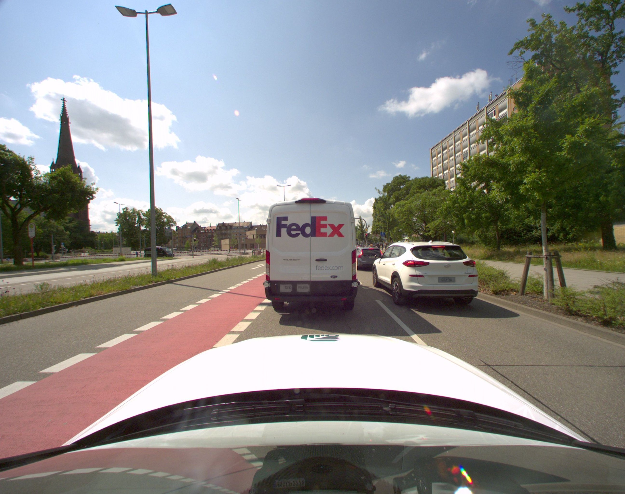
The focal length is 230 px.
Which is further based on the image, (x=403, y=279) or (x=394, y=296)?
(x=394, y=296)

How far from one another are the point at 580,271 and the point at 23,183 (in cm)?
4035

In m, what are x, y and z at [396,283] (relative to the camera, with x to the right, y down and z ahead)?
(2.08, 0.99, 6.14)

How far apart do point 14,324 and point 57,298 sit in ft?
5.08

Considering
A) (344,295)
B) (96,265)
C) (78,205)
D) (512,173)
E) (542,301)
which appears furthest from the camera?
(78,205)

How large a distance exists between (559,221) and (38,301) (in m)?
23.7

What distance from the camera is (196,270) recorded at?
1281cm

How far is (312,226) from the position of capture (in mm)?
4938

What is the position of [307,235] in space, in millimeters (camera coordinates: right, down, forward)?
(-193, -212, 4929)

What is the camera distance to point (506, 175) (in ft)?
19.4

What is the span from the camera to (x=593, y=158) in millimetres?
5265

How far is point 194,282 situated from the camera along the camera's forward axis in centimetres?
1038

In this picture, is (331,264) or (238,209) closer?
(331,264)

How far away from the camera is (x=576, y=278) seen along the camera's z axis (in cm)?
831

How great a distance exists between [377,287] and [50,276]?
21629mm

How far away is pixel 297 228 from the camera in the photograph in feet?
16.2

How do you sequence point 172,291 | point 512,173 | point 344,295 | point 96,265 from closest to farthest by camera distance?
point 344,295, point 512,173, point 172,291, point 96,265

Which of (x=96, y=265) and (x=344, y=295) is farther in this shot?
(x=96, y=265)

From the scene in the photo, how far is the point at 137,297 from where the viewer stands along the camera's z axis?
23.9ft

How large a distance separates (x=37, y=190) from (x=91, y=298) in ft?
83.0

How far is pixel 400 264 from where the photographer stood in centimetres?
591

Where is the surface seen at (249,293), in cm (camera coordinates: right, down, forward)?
(-218, 155, 760)

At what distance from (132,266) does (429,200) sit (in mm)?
32936
